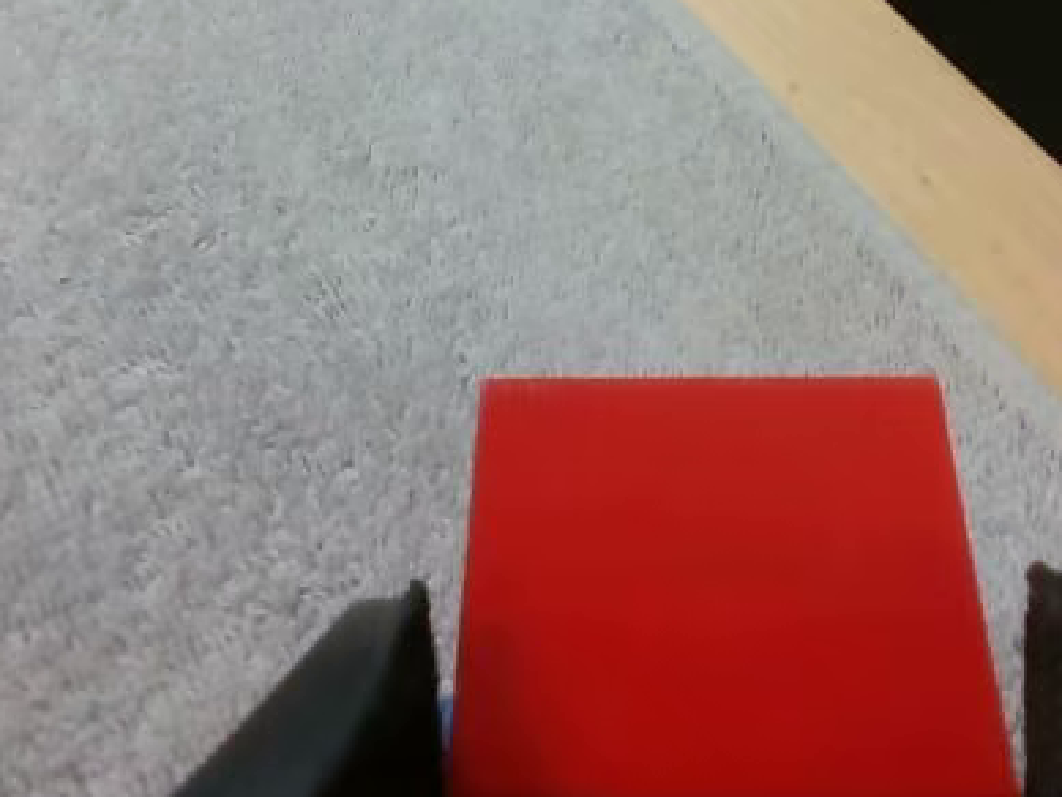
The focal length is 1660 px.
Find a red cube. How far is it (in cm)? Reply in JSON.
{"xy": [727, 661], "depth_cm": 10.8}
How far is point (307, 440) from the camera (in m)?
0.230
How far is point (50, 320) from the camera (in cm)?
24.7
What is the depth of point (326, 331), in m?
0.244
